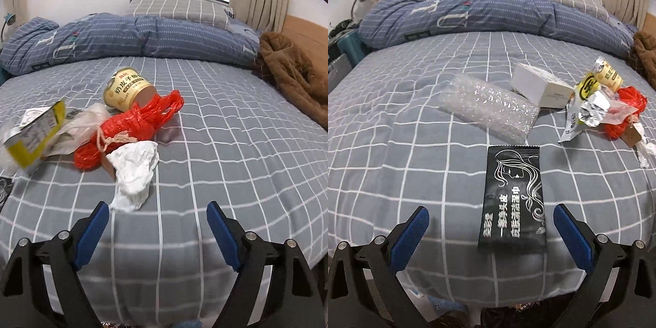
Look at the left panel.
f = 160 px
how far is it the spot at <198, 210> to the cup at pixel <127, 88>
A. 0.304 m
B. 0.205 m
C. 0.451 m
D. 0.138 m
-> B.
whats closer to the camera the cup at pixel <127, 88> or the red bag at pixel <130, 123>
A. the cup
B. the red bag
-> B.
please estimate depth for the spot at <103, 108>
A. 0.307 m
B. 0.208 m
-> B.
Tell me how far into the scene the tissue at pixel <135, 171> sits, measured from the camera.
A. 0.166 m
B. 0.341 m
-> A.
